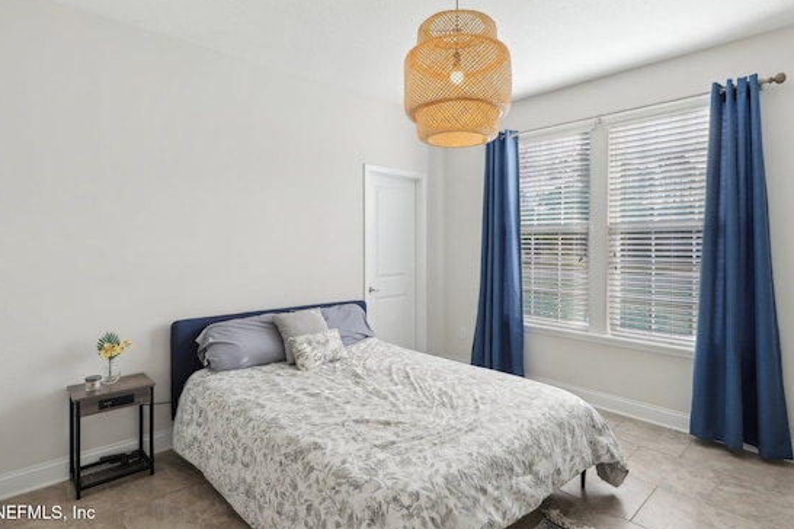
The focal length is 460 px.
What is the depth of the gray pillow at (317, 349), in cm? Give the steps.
Opposite edges: (292, 357), (344, 345)
Actual size ≈ 33.9 cm
Size in the image = sqrt((344 - 292)^2 + (357 - 345)^2) = 53 px
Distance from the camera = focal length * actual size / size in the image = 460 * 33.9 / 53 = 294.2 cm
